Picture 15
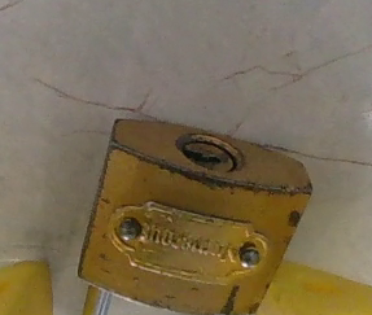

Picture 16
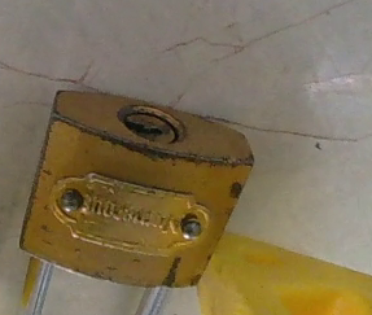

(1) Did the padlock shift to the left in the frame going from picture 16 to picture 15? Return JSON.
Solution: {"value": "no"}
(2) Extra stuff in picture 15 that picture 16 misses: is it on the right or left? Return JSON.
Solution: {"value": "left"}
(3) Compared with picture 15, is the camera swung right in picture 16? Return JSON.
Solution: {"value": "yes"}
